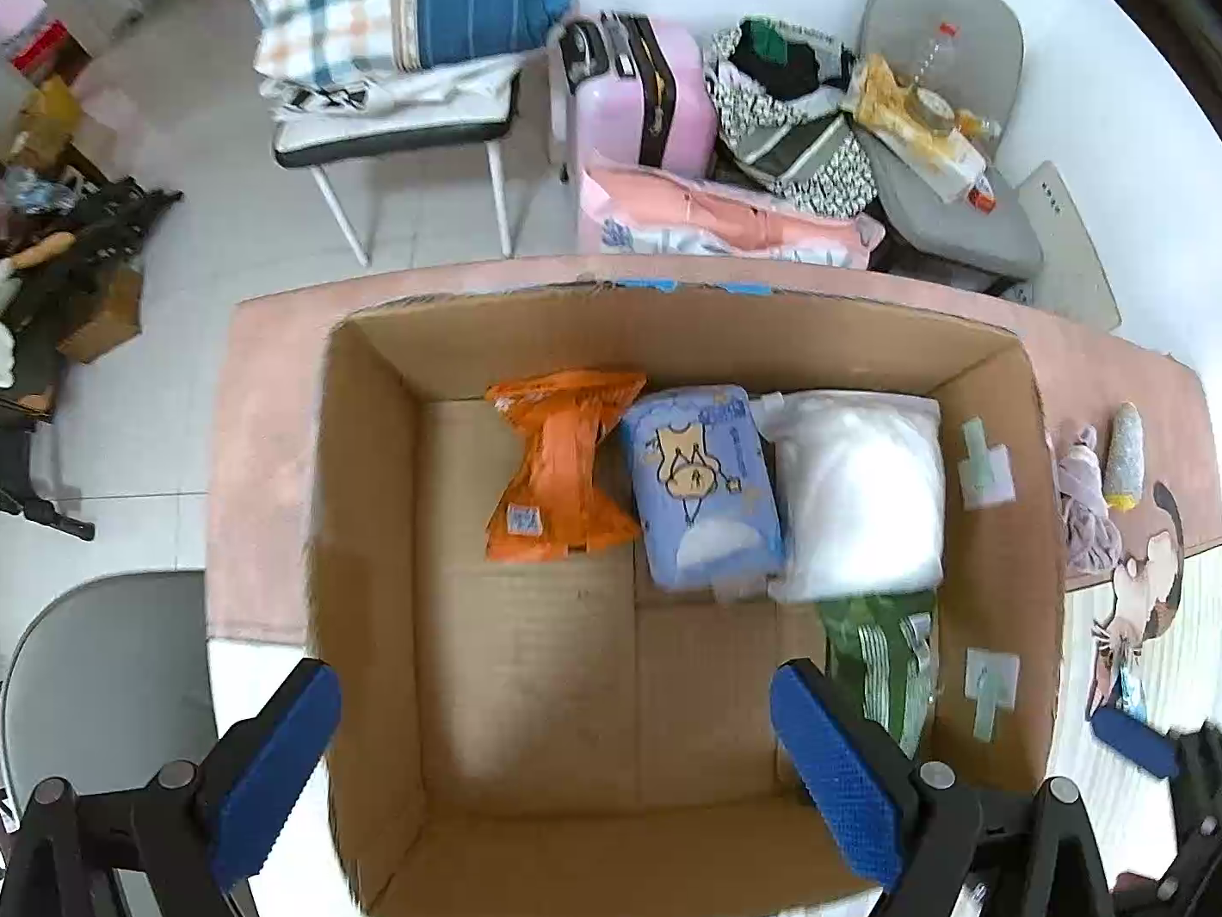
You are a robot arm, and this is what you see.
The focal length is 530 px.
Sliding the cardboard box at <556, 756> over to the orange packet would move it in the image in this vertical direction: up.
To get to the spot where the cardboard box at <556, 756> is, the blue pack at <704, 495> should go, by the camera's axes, 7 cm left, 15 cm down and 1 cm forward.
